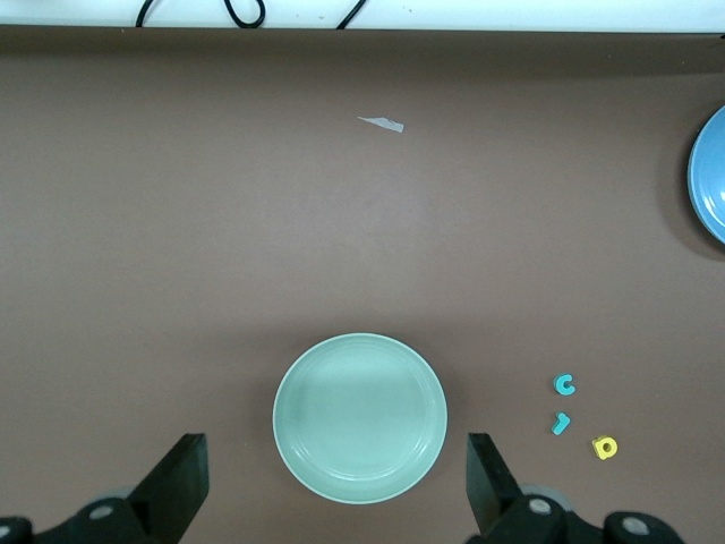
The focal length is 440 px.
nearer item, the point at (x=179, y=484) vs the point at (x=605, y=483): The point at (x=179, y=484).
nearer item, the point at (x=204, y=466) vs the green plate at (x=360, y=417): The point at (x=204, y=466).
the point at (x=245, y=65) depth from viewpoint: 50.5 cm.
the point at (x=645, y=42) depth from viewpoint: 51.8 cm.
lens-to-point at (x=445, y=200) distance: 51.8 cm.
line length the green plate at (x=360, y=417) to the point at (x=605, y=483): 31.3 cm.
